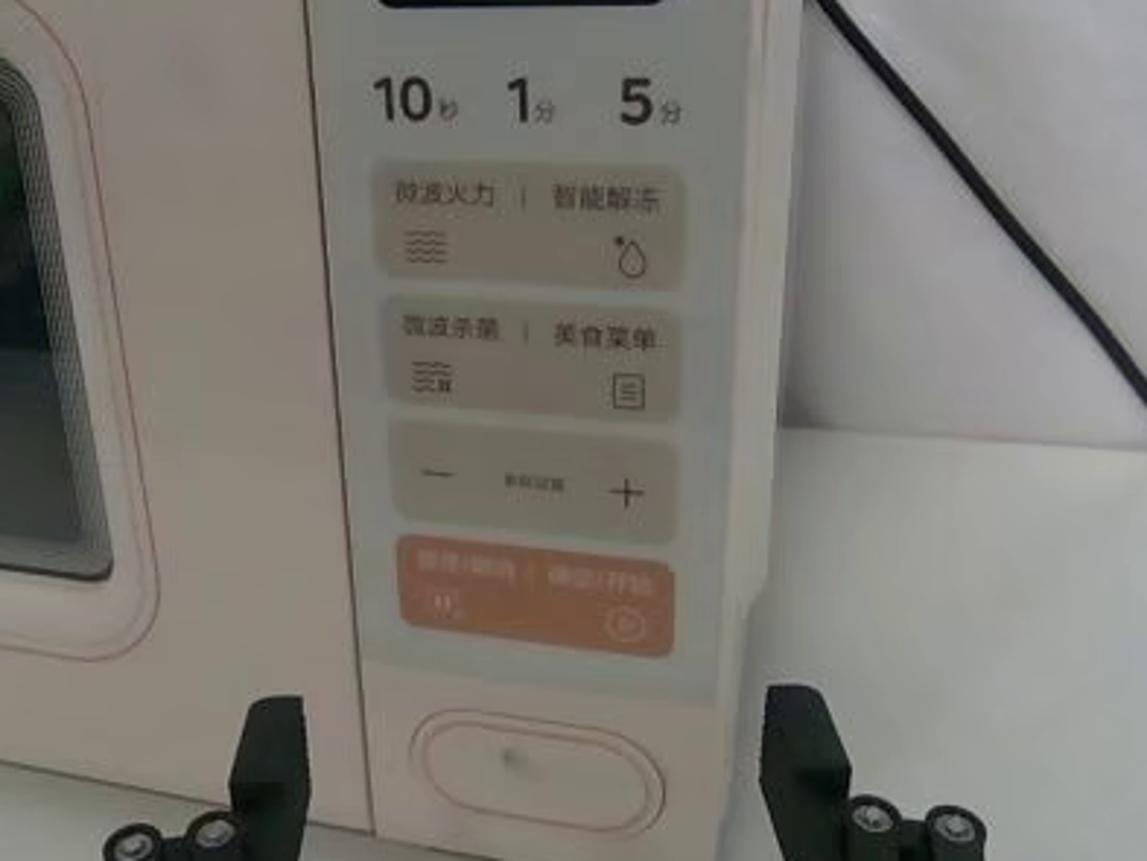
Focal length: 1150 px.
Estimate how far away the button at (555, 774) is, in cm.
25.8
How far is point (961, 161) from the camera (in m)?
0.468
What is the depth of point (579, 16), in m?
0.195
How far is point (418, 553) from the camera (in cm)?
24.2
